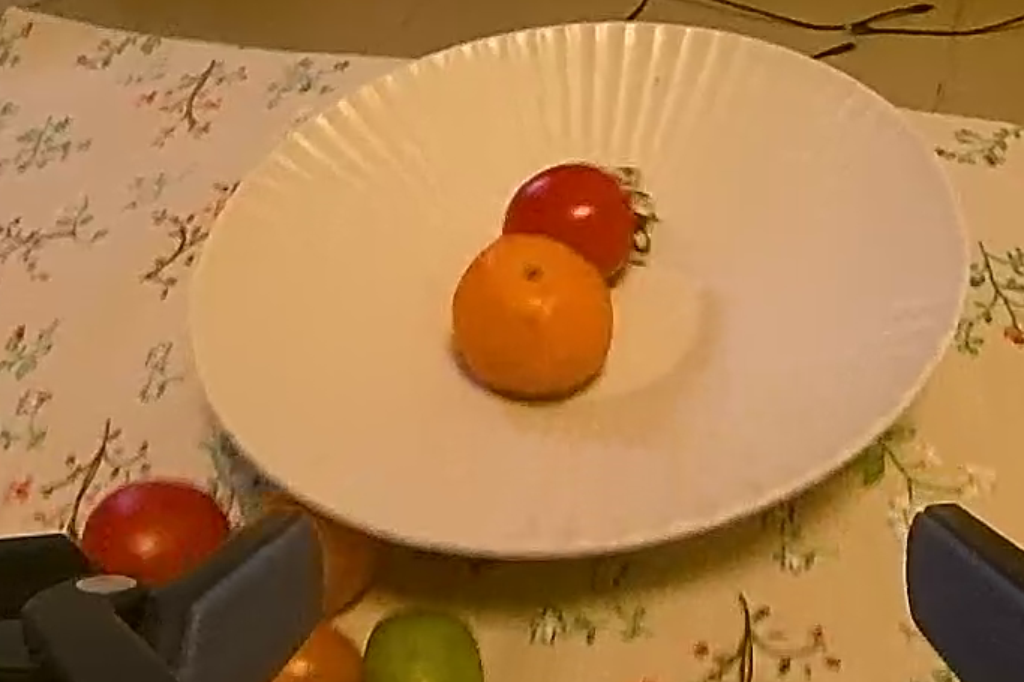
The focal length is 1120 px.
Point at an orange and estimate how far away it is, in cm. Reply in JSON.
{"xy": [534, 318], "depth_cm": 28.2}
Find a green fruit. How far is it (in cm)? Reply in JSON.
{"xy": [425, 681], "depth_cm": 22.1}
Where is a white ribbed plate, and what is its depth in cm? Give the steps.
Location: (324, 326)
Edges: (195, 370), (960, 212)
Span in pixels = sqrt((960 - 195)^2 + (370 - 212)^2) = 781 px
True span: about 20.3 cm
Distance from the camera = focal length * true span / span in pixels = 1120 * 20.3 / 781 = 29.1 cm
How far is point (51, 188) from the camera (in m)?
0.414
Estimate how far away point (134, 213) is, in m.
0.393
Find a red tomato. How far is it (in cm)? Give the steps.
Location: (574, 216)
Edges: (521, 187), (635, 239)
Span in pixels = sqrt((635 - 521)^2 + (239 - 187)^2) = 125 px
True span: about 3.6 cm
Distance from the camera = focal length * true span / span in pixels = 1120 * 3.6 / 125 = 32.3 cm
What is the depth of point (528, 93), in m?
0.363
